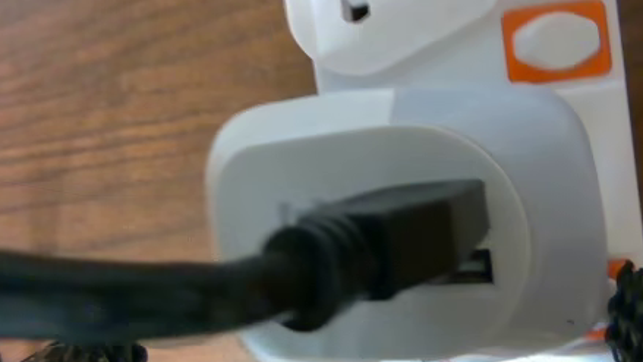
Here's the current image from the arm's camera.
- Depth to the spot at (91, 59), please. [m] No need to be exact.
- 0.17 meters.
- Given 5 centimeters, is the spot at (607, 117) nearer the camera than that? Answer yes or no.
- No.
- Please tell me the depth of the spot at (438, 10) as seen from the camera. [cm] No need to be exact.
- 9 centimeters.
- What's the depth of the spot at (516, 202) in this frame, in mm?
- 66 millimeters.
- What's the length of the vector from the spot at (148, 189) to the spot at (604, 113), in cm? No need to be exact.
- 14 centimeters.
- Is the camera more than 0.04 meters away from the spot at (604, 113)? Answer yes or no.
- Yes.
